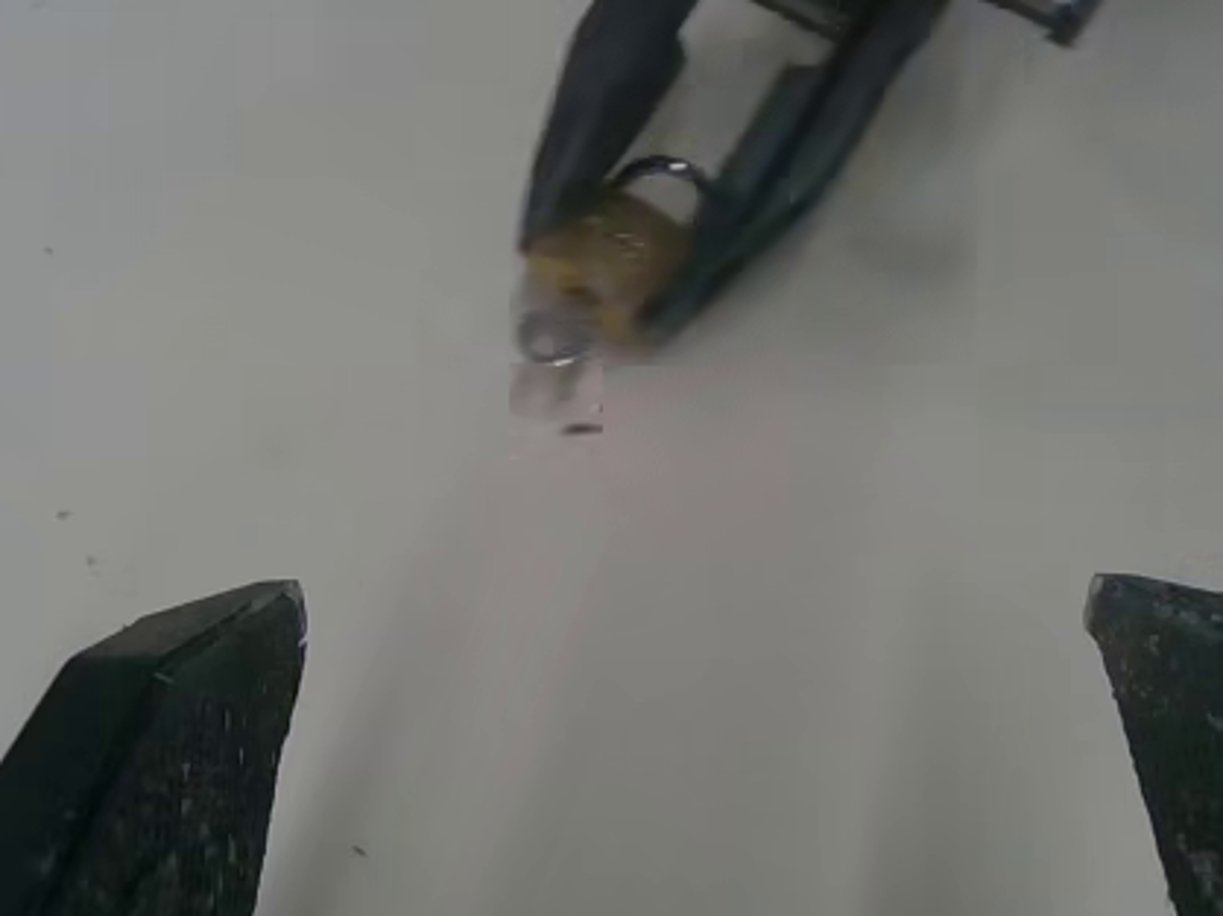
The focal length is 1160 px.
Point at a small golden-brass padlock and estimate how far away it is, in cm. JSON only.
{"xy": [607, 258], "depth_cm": 20.1}
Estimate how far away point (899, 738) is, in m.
0.162
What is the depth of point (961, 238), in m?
0.225
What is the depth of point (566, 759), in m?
0.164
